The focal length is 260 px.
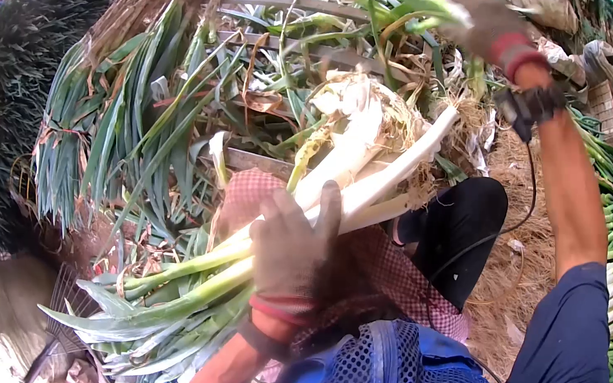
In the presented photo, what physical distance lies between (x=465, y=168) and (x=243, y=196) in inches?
32.72

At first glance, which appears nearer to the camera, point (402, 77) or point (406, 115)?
point (406, 115)

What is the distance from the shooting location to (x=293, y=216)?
0.925ft

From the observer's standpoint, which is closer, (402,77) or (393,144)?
(393,144)

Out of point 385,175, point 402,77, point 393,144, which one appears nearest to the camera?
point 385,175

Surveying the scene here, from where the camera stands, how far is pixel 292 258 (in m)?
0.260

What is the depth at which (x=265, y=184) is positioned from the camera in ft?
1.156

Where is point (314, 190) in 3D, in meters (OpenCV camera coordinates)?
(0.010, -0.001, 0.324)

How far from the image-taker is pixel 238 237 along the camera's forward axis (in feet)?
1.062

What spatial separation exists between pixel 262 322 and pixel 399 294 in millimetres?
262

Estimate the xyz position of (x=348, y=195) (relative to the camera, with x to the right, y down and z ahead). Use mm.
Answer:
(49, 4, 297)

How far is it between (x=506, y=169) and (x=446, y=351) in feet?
2.514

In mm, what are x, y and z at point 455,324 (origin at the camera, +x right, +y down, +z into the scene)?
(275, 240, 360)

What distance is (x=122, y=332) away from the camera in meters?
0.234

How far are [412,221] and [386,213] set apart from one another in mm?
338

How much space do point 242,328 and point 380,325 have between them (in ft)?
0.489

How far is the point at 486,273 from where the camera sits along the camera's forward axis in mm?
664

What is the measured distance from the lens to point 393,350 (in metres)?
0.197

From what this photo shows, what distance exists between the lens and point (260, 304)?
0.257 meters

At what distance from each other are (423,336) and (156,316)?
1.056 feet

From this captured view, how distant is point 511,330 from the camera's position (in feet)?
1.445

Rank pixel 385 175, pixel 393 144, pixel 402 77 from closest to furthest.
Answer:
pixel 385 175 → pixel 393 144 → pixel 402 77
